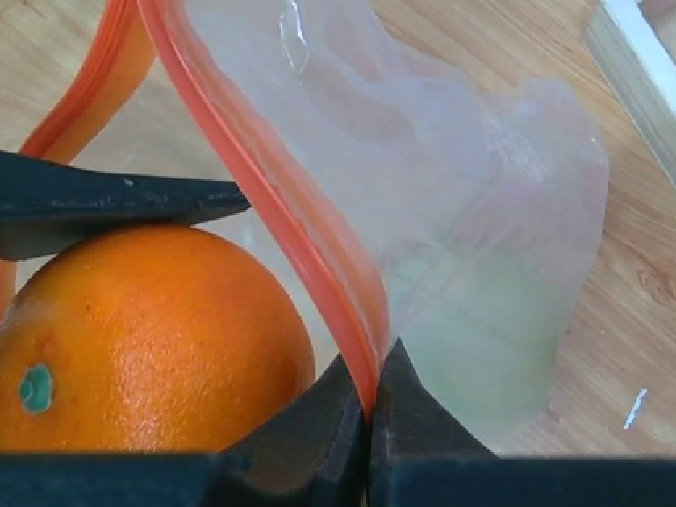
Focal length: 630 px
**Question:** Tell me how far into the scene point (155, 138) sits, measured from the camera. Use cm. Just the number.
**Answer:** 41.2

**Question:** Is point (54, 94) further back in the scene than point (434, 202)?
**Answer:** Yes.

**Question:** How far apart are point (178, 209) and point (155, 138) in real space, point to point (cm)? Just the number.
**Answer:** 27.9

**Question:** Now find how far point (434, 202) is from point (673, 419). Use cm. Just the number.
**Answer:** 18.8

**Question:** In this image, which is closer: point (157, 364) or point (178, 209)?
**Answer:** point (157, 364)

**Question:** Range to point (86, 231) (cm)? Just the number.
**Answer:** 14.9

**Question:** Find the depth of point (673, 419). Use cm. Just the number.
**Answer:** 34.4

